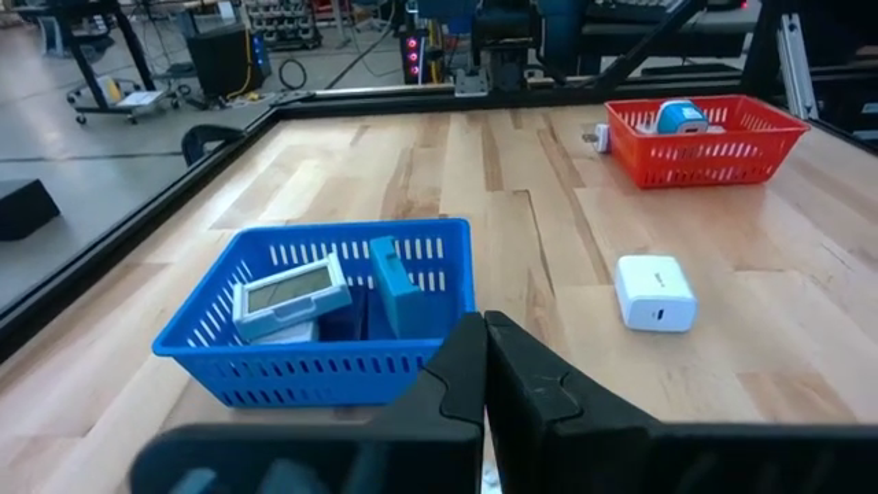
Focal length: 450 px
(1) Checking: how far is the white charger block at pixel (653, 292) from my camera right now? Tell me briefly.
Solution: The white charger block at pixel (653, 292) is at a depth of 10.3 in.
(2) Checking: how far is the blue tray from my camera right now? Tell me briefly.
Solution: The blue tray is at a depth of 8.4 in.
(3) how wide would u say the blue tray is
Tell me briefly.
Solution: The blue tray is roughly 6.0 in across.
